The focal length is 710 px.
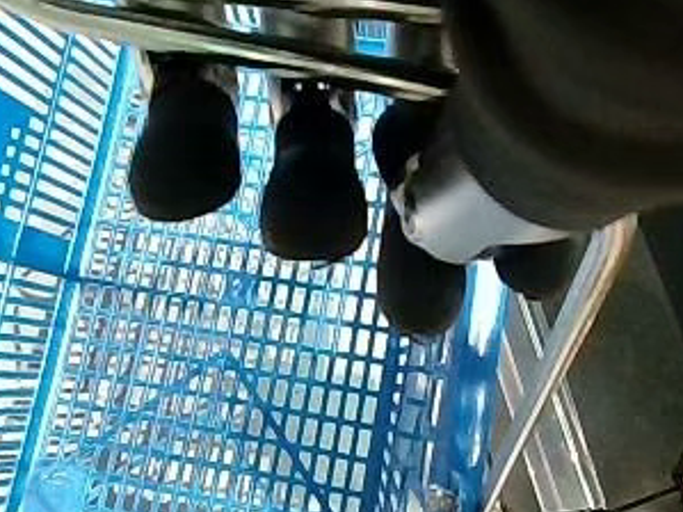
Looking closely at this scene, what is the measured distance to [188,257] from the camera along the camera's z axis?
1.424ft

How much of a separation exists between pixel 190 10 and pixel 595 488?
1.764ft

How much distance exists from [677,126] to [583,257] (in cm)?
8.3

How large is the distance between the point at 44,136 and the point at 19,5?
28.3 centimetres

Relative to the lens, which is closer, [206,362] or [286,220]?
[286,220]

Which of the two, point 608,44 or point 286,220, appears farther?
point 286,220

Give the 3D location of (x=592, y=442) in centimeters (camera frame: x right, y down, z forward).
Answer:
(19.5, 14.5, 56.1)

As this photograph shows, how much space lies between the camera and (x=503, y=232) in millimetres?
99

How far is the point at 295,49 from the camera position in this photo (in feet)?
0.369

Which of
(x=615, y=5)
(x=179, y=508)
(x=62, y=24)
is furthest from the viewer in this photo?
(x=179, y=508)

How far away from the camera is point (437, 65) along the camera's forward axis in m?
0.119

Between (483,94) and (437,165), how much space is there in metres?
0.027

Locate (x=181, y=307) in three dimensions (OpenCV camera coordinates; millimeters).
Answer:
(-98, 31, 429)

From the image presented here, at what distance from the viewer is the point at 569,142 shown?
7.1cm

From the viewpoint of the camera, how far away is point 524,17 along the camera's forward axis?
0.061 m

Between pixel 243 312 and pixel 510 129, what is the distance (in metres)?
0.366

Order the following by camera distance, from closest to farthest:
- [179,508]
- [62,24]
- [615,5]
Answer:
[615,5]
[62,24]
[179,508]

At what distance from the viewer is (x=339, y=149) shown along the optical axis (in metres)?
0.136

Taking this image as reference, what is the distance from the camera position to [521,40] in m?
0.064

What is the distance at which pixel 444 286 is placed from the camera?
0.432 feet

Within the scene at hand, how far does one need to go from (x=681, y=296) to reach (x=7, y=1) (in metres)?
0.614

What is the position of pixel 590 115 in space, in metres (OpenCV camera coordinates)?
(0.022, -0.013, 0.066)

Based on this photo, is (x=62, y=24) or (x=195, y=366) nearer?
(x=62, y=24)
